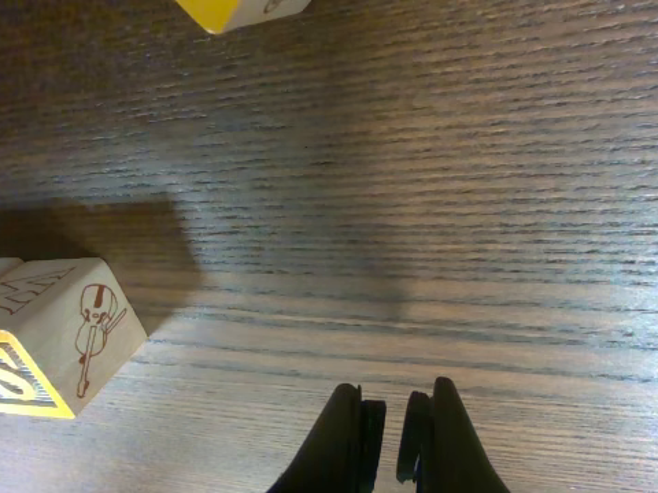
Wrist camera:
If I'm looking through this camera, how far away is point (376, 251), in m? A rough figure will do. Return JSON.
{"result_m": 0.10}
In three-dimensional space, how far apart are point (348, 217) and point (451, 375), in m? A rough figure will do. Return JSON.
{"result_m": 0.05}
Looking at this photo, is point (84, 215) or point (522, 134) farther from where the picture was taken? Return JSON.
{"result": "point (84, 215)"}
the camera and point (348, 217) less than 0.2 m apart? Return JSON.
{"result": true}
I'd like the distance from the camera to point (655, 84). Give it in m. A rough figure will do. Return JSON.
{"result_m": 0.07}
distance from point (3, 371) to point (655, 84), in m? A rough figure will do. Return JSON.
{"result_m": 0.15}
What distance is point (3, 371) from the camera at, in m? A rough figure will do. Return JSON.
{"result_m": 0.12}
